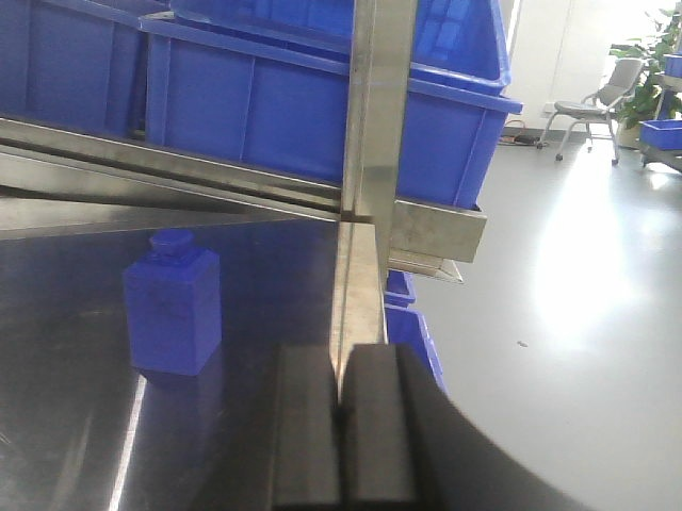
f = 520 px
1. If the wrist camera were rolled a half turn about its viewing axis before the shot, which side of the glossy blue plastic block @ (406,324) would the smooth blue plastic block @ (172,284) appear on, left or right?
right
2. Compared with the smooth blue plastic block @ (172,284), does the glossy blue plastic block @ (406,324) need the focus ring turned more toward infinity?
yes
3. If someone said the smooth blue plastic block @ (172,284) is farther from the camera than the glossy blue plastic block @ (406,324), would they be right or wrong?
wrong
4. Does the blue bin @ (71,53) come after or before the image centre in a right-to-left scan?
after
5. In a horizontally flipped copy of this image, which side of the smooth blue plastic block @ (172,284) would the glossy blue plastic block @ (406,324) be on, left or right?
left
